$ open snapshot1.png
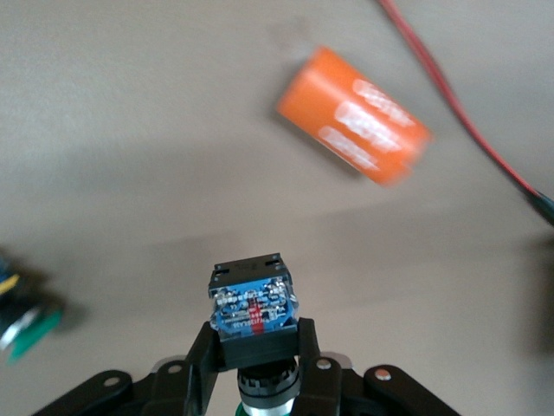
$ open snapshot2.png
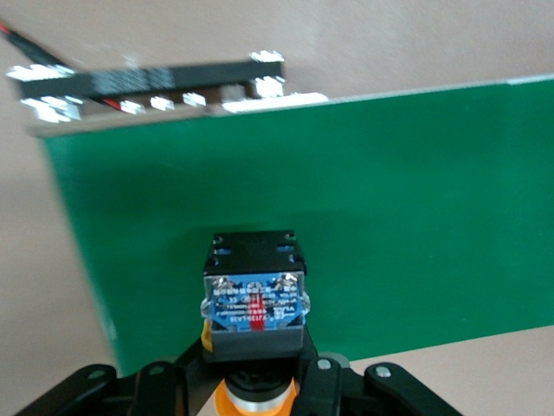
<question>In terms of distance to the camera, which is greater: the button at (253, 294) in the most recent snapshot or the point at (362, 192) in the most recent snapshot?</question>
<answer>The point at (362, 192) in the most recent snapshot is the more distant one.</answer>
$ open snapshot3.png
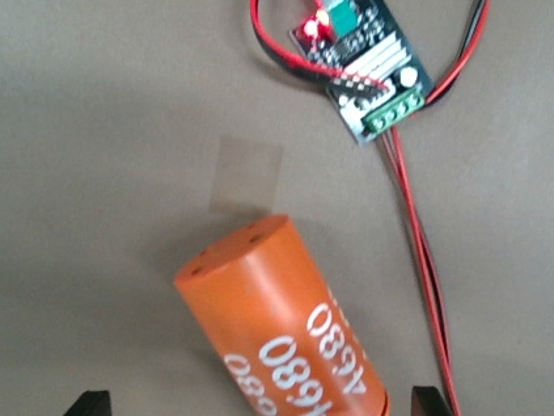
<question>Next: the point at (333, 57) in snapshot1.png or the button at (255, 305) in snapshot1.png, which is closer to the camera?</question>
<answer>The button at (255, 305) in snapshot1.png.</answer>
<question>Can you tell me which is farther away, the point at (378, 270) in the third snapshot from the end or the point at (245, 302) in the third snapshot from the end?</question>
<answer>The point at (378, 270) in the third snapshot from the end, I'd say.</answer>
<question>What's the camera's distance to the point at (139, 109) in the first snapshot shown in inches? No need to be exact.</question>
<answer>It's about 9 inches away.</answer>
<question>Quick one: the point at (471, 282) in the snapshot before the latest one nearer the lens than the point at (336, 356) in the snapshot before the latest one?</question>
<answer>No</answer>
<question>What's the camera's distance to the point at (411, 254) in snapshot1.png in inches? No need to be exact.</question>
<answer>I'd say 10 inches.</answer>
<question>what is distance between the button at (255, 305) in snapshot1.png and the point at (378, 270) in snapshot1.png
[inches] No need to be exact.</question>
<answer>I'd say 6 inches.</answer>
